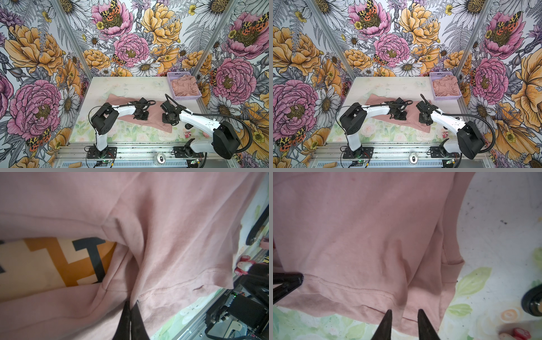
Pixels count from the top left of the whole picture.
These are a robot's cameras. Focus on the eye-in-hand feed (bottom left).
How far off is the T-shirt at (174, 244) from the hand's fingertips?
Options: 2.8 inches | 1.4 inches | 0.4 inches | 0.7 inches
2.8 inches
